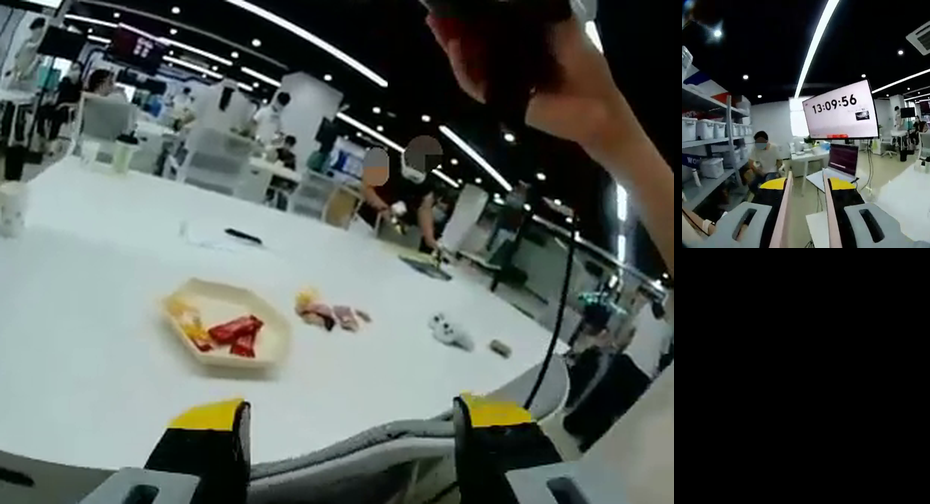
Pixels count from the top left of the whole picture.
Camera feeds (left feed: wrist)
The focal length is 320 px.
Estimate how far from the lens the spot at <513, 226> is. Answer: 2.11 m
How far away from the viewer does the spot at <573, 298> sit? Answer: 4.18 m
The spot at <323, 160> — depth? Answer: 4.35 m
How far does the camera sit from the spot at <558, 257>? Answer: 4.44 m
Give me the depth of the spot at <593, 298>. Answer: 3.88 m
